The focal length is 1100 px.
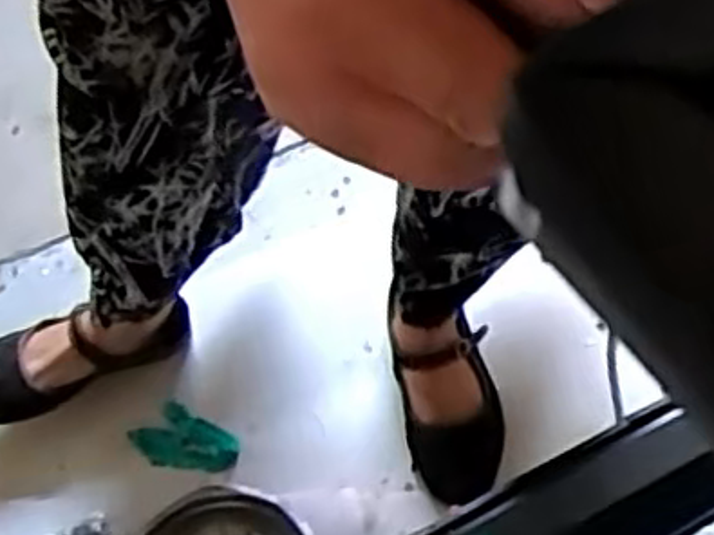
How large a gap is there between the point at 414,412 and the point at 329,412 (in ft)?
0.383

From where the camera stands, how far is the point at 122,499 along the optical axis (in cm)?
109.2

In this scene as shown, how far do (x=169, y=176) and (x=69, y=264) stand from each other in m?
0.430

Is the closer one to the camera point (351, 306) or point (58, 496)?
point (58, 496)

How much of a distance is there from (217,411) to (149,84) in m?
0.513

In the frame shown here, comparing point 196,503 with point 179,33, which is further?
point 196,503

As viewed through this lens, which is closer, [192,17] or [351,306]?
[192,17]

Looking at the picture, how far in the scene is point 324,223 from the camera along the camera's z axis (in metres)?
1.281

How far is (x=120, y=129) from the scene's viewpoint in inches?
30.78

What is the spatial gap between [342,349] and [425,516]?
0.680ft

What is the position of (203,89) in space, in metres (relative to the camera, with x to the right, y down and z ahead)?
(-0.108, -0.124, 0.759)

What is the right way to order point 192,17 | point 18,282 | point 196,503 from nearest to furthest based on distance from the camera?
1. point 192,17
2. point 196,503
3. point 18,282

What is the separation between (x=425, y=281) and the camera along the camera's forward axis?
1014 millimetres

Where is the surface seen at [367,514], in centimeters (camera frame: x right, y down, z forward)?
(1.0, 24.1, 108.7)

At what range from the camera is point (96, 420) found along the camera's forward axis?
1.158 m

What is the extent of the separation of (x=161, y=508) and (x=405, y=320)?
30.6 cm

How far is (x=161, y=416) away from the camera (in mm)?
1151

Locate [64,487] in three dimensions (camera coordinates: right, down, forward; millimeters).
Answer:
(-297, 222, 1109)

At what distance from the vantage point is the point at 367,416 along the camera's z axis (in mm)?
1183

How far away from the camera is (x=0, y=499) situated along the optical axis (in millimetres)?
1107

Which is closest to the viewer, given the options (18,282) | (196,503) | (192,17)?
(192,17)

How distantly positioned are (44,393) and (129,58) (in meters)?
0.468

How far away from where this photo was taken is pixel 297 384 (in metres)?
1.190
